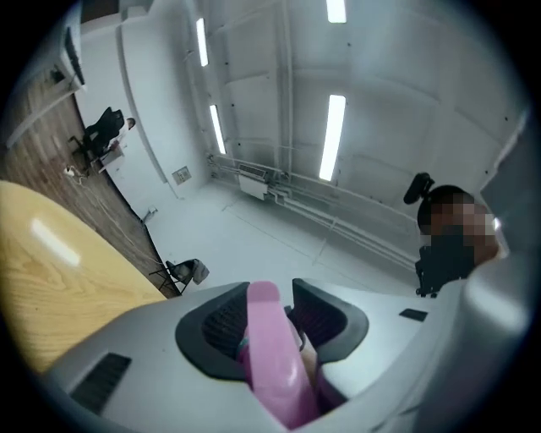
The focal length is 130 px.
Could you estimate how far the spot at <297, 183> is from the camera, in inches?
approximately 150.1in
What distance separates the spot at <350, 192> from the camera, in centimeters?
approximately 249.7cm
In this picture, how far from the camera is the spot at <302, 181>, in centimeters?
approximately 367.4cm
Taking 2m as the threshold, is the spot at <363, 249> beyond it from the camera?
yep
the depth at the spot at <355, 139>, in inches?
approximately 85.4in
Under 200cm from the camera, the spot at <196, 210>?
nope
